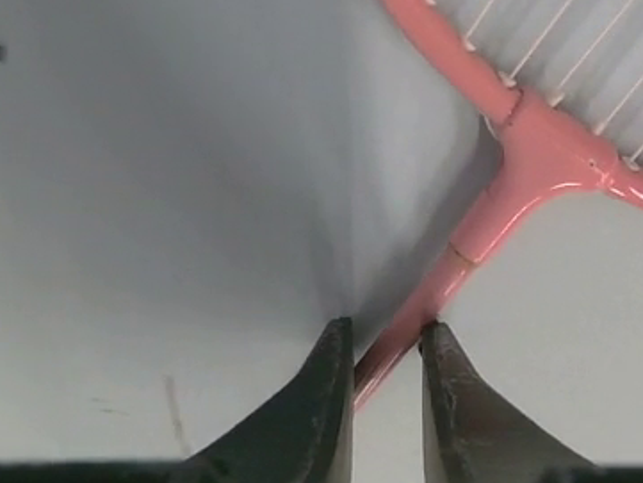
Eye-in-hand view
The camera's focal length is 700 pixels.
[INFO] depth to point (463,41): 4.7 inches
[INFO] depth of point (36,398): 7.0 inches
[INFO] point (576,100) depth (from camera): 4.8 inches
[INFO] point (132,257) distance to camera: 6.0 inches
[INFO] point (41,405) camera range: 7.0 inches
[INFO] point (604,417) depth from viewpoint: 6.2 inches
[INFO] real distance point (604,417) to point (463,41): 3.7 inches
[INFO] point (553,237) range from camera: 5.4 inches
